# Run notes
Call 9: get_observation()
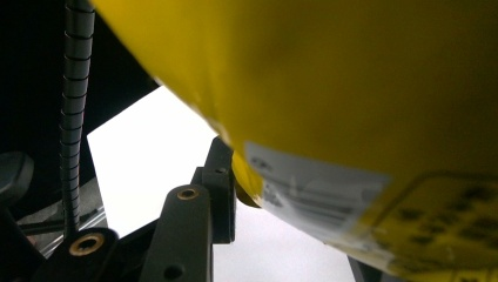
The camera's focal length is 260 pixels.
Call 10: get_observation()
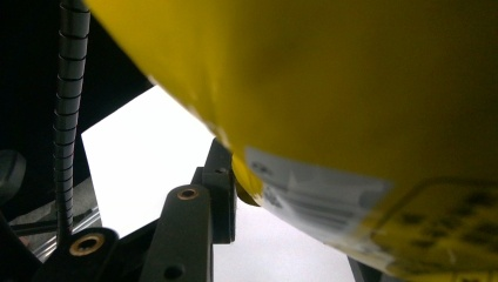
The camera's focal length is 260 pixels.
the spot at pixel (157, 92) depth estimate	42cm.
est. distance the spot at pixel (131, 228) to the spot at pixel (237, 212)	11cm.
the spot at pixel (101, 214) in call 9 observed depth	123cm.
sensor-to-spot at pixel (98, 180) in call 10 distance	32cm.
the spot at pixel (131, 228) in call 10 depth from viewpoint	25cm.
